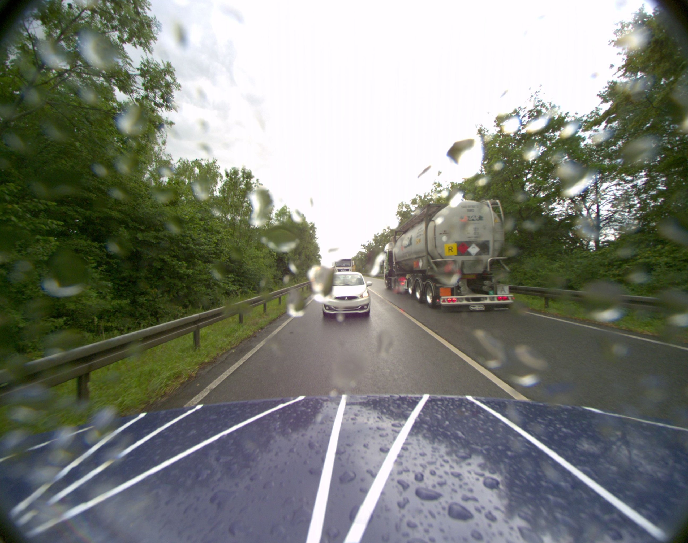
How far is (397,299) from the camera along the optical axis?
12883mm

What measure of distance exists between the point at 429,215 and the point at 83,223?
1129 cm

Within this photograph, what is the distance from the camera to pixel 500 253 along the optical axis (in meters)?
6.95

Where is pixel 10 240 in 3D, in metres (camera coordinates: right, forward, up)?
(-6.67, 4.81, 0.68)

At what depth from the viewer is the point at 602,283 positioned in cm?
881

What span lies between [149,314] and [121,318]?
66cm

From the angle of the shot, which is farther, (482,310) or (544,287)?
(544,287)

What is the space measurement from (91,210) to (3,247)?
3.22 meters

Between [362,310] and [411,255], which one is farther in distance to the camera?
[411,255]

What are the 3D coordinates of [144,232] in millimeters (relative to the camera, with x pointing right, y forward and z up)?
(-7220, 8700, 1515)

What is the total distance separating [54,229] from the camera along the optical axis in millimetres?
5350

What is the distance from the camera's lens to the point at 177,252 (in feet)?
31.0

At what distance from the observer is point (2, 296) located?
15.2 ft

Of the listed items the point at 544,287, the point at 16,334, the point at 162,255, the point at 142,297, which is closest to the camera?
the point at 16,334

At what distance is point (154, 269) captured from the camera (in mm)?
8448

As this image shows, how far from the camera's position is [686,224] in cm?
712

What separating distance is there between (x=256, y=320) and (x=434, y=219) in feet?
23.6

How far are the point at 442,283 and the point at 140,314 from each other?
9533 mm

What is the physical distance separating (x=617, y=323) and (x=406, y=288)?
766cm

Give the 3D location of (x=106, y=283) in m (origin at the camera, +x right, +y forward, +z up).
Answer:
(-7.64, 7.73, -0.31)

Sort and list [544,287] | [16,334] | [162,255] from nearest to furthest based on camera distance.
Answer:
[16,334], [162,255], [544,287]

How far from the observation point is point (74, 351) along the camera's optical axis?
5.90 m

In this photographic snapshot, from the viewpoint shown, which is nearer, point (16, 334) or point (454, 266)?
point (16, 334)
